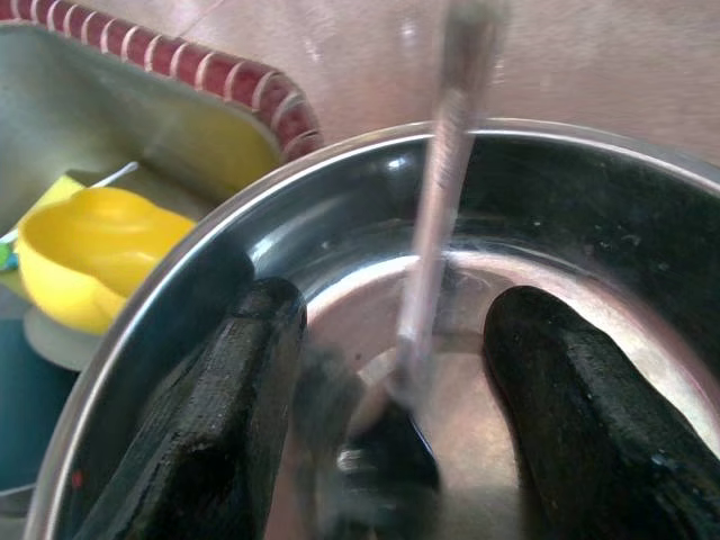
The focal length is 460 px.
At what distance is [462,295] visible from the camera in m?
0.118

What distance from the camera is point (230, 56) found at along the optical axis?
201mm

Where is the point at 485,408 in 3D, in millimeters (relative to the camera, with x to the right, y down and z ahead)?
(27, 31, 100)

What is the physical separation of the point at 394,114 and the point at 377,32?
5.2cm

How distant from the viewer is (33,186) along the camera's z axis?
356 mm

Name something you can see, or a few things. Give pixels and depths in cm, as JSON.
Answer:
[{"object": "spoon", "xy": [433, 214], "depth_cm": 12.0}]

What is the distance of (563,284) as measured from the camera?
119 millimetres

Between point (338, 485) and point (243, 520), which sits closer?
point (243, 520)

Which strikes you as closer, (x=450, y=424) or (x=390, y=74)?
(x=450, y=424)

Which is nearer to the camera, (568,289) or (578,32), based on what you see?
(568,289)

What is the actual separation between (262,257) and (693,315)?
0.349 ft

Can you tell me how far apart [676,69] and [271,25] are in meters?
0.164

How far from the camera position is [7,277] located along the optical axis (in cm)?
33.4

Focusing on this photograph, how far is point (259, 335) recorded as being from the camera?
7.4 cm

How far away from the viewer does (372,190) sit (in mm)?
123

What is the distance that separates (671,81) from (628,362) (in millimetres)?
118

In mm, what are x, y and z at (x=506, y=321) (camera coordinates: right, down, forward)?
(31, 12, 97)

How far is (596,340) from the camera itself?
0.072 meters
